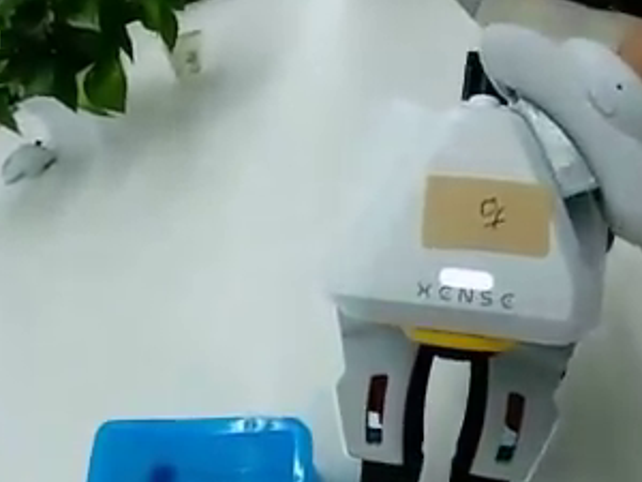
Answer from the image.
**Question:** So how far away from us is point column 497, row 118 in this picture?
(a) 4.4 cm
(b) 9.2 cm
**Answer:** b

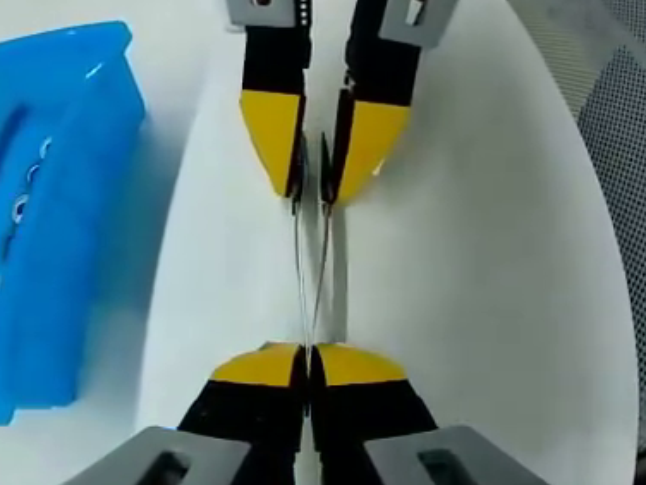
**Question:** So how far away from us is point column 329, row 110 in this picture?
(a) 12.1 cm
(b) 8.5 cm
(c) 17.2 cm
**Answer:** c

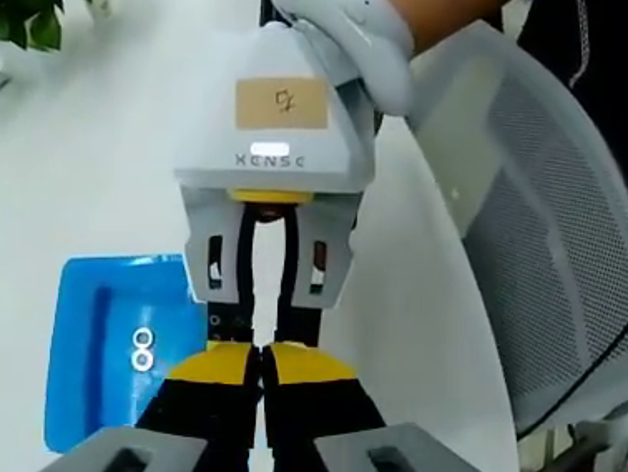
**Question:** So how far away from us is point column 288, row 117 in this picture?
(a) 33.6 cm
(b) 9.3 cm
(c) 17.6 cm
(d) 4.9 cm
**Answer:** b

